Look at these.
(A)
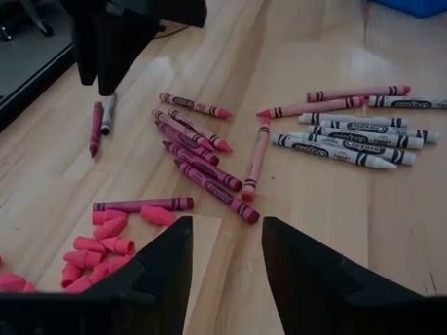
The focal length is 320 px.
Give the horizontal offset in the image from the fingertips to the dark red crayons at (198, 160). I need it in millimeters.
Should be 13 mm left.

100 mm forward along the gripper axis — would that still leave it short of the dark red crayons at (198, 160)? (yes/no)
Yes.

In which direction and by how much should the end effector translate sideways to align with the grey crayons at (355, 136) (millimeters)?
I'd say 109 mm right.

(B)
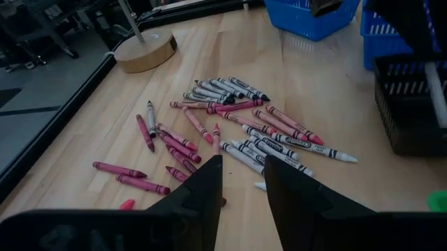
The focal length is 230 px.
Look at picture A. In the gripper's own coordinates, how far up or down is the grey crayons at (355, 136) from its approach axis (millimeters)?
Around 2 mm up, I think.

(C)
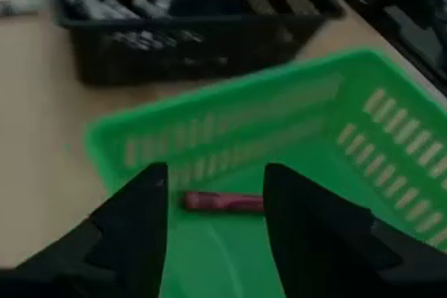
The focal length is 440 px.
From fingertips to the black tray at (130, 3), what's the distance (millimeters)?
My estimate: 213 mm.

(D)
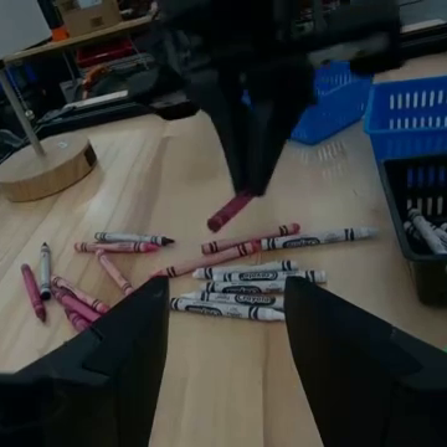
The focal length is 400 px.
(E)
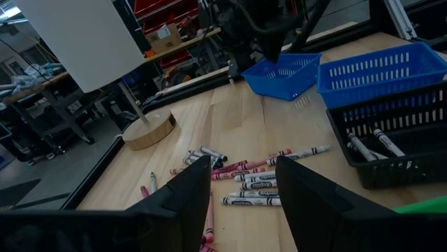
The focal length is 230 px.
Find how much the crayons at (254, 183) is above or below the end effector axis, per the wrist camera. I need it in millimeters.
Nudge it 120 mm down.

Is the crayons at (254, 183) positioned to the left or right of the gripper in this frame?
From what I can see, right.

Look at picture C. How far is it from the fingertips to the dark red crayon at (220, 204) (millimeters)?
My estimate: 88 mm.

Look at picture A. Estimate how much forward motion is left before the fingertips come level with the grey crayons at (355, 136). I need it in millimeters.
Close to 145 mm.

